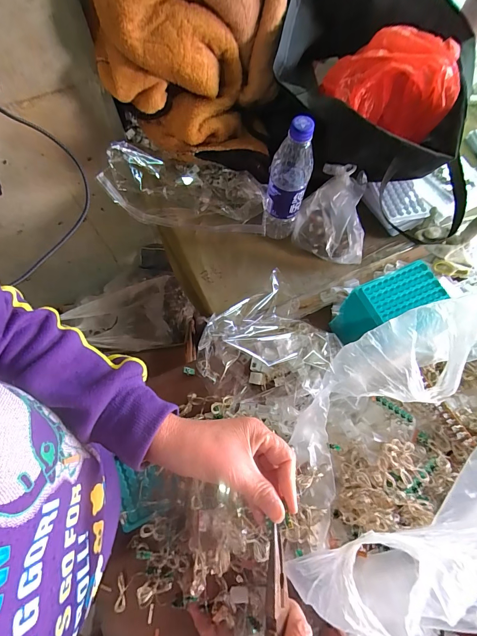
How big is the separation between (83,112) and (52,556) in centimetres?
68.4

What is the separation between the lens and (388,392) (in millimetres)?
386

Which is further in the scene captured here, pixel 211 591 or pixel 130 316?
pixel 130 316

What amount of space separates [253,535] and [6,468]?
0.31m

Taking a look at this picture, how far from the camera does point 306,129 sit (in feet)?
1.46

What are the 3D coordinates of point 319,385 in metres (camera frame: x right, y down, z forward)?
(0.111, 0.092, 0.433)

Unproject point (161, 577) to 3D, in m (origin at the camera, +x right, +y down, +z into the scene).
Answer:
(-0.109, 0.369, 0.452)

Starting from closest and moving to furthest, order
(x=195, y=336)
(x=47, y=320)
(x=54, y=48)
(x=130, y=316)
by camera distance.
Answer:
(x=47, y=320) < (x=54, y=48) < (x=130, y=316) < (x=195, y=336)

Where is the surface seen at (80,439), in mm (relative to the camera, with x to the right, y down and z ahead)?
(-135, 104, 271)

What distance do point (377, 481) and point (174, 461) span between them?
303mm

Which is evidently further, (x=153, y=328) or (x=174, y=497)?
(x=153, y=328)

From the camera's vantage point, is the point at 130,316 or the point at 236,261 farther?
the point at 130,316

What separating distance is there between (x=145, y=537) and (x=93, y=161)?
717mm

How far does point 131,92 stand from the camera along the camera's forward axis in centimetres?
55.9

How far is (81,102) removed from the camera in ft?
1.90

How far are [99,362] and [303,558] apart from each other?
31.5 cm

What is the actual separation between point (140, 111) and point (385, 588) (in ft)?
2.60

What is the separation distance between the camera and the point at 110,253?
0.94 metres

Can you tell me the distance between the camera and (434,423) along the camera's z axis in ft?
1.62

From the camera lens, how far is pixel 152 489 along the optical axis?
1.541 ft

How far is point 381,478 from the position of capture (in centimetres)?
42.3

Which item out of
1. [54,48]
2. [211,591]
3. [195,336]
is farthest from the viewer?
[195,336]

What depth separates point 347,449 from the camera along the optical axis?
473mm
